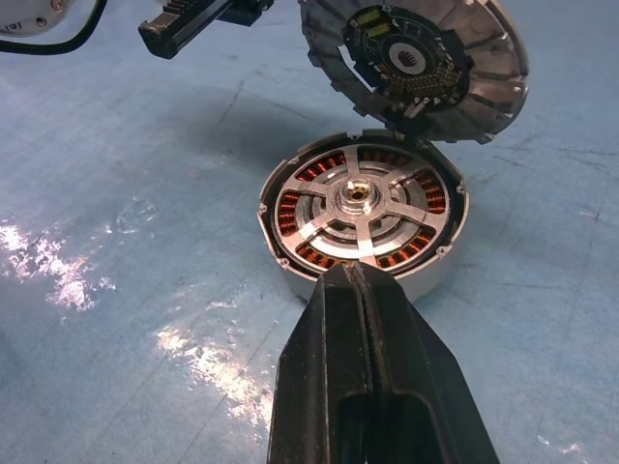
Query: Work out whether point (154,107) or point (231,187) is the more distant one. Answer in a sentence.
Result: That would be point (154,107).
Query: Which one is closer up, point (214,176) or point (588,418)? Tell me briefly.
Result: Going with point (588,418).
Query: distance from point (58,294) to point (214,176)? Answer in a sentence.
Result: I'd say 115 millimeters.
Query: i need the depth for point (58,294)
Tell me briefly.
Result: Estimated at 212 millimeters.
